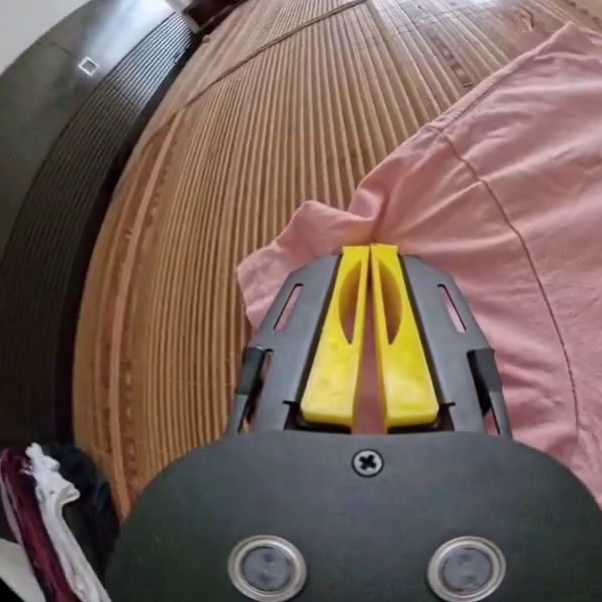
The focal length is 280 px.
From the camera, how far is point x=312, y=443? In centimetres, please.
5.6cm.
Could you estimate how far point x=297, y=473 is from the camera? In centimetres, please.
5.2cm.
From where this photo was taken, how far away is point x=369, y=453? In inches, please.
2.1in.
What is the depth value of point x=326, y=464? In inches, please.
2.1in.
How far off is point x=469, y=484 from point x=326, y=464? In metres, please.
0.028m.
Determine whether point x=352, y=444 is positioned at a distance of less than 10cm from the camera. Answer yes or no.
Yes.
